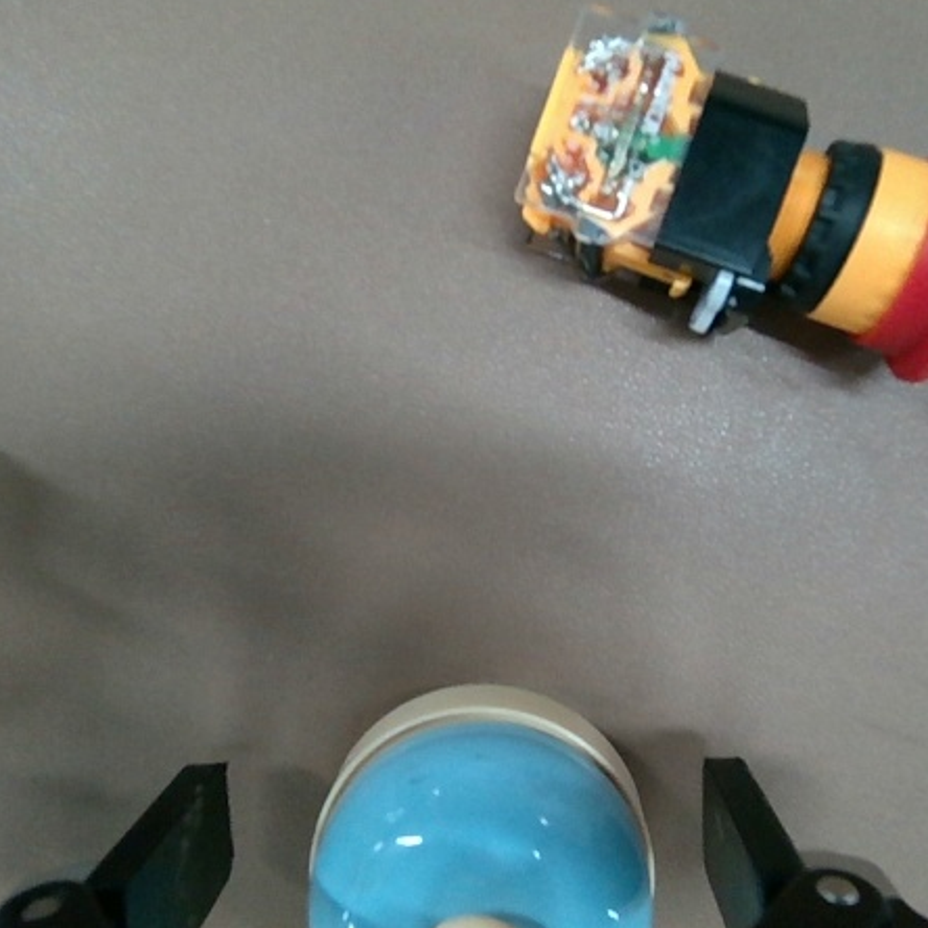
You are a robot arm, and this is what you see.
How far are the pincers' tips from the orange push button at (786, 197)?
123 millimeters
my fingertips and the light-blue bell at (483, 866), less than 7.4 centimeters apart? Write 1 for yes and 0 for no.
1
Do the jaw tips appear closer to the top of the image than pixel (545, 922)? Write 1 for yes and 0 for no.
1
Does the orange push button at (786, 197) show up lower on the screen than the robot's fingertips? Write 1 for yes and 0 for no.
0
